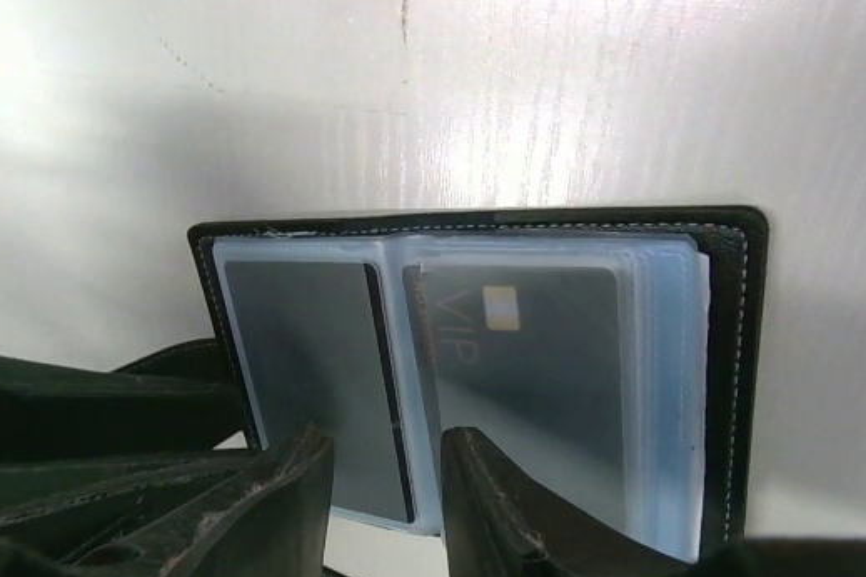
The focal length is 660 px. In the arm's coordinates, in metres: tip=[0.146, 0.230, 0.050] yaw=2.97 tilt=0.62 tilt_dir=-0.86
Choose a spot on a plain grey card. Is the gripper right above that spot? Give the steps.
Plain grey card: pixel (309, 332)
Spot straight below the gripper: (445, 372)
Error right in the picture ≈ -0.045 m
Error up in the picture ≈ 0.000 m
Picture right, in the arm's axes = (cos(yaw), sin(yaw)) = (cos(2.97), sin(2.97)) = (-0.985, 0.171)
Picture up, in the arm's axes = (-sin(yaw), cos(yaw)) = (-0.171, -0.985)
Move = error right × picture right + error up × picture up = -0.045 × (-0.985, 0.171) + 0.000 × (-0.171, -0.985) = (0.044, -0.008) m
New position = tip + move = (0.146, 0.230) + (0.044, -0.008) = (0.190, 0.222) m
Distance to move = √(0.044² + (-0.008)²) = 0.045 m
Lined up (within 0.02 m)? 0.045 ≥ 0.02, so no
